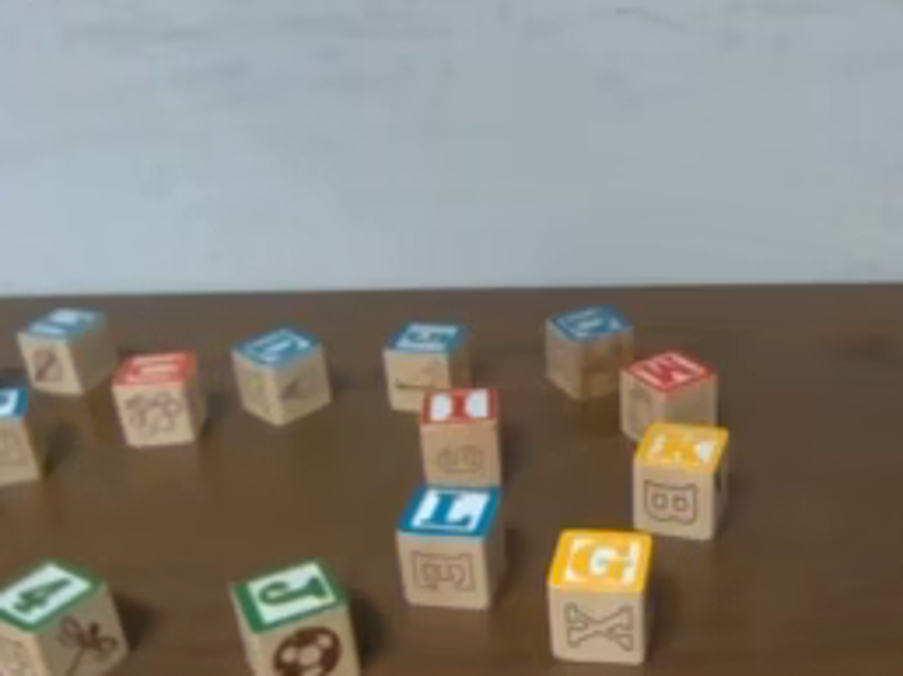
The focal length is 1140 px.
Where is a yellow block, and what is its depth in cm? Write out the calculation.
Position in the image: (600, 562)
Opposite edges: (554, 560), (649, 560)
Size in the image = 649 - 554 = 95 px
Real size ≈ 3.0 cm
Depth = focal length · real size / size in the image = 1140 · 3.0 / 95 = 36.0 cm
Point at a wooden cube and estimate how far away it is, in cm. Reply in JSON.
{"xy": [47, 618], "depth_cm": 34.4}
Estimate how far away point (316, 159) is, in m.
0.597
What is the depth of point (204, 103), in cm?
58.6
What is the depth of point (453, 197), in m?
0.603
